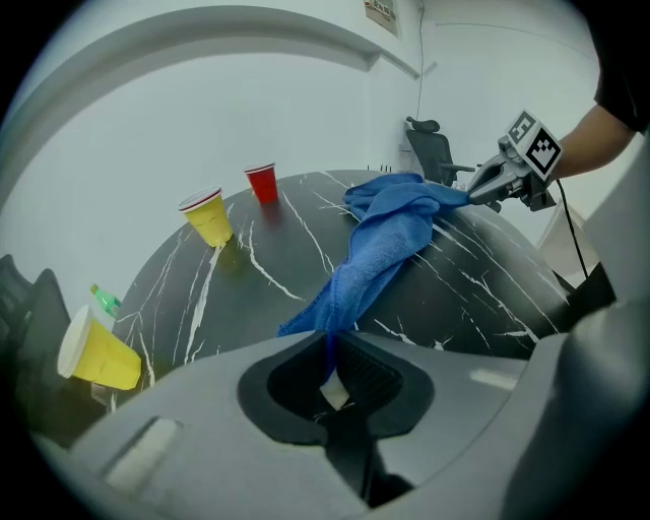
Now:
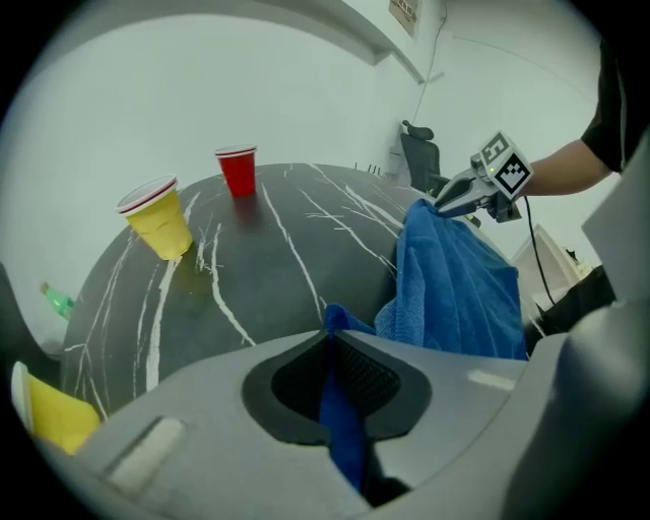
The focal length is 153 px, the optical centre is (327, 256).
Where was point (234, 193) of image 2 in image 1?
[261, 200]
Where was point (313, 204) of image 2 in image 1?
[323, 200]
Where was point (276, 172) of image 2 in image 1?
[293, 181]
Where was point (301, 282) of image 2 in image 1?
[313, 249]
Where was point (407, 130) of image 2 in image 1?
[412, 126]
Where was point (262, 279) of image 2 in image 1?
[286, 250]
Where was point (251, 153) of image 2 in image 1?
[271, 168]
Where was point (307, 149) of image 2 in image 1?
[319, 159]
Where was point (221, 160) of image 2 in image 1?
[249, 175]
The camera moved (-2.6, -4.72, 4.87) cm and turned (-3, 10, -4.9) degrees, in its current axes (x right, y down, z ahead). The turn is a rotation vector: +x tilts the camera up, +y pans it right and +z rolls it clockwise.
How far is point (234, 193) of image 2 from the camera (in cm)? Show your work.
Match in image 1: (261, 200)
Lens distortion: too large to triangulate
Depth ≈ 24.3 cm
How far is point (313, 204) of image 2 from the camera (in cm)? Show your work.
Match in image 1: (323, 200)
Lens distortion: small
Corrected for the turn = (323, 200) rotated by (3, -10, 4.9) degrees = (301, 188)
Disparity in y = 188 - 204 = -16 px
Pixels from centre = 188 - 256 = -68 px
Depth = (focal length × move down - pixels from centre × move ahead) / disparity = (153 × (-4.72) - (-68) × 4.87) / (-16) = (-722.16 - (-331.16)) / (-16) = -391 / (-16) = 24.4 cm
